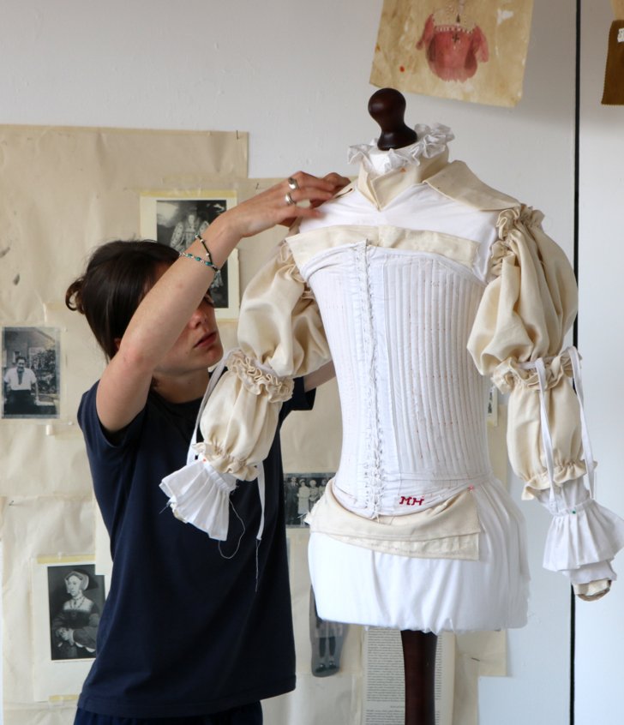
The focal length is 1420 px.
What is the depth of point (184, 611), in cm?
261.0
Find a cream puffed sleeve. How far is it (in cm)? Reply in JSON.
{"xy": [251, 392], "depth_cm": 242.7}
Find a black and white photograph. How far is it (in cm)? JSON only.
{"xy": [184, 231], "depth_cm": 324.9}
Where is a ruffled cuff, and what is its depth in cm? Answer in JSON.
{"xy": [201, 497], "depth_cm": 240.6}
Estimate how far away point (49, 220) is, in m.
3.220
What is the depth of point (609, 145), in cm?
313.4
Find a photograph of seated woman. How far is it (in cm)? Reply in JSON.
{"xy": [75, 620], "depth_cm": 324.4}
